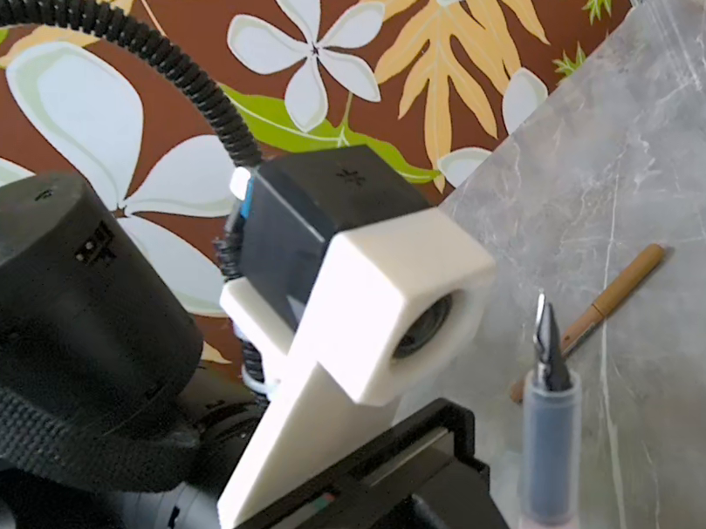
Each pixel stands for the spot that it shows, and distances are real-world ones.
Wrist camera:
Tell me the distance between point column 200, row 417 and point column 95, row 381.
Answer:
1.2 inches
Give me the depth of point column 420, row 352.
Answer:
4.9 inches
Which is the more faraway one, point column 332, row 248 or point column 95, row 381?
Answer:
point column 95, row 381
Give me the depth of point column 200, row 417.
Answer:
8.0 inches
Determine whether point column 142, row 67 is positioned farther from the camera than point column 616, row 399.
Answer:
yes
